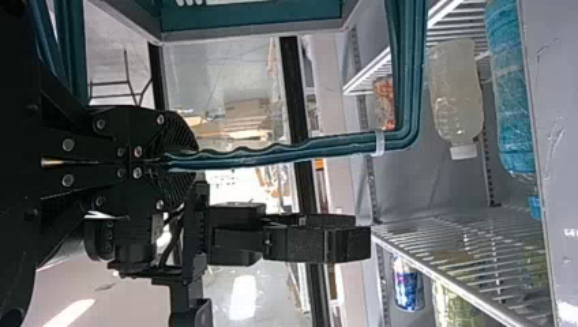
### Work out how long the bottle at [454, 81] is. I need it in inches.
Around 5.9 in

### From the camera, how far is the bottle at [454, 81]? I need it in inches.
Around 14.5 in

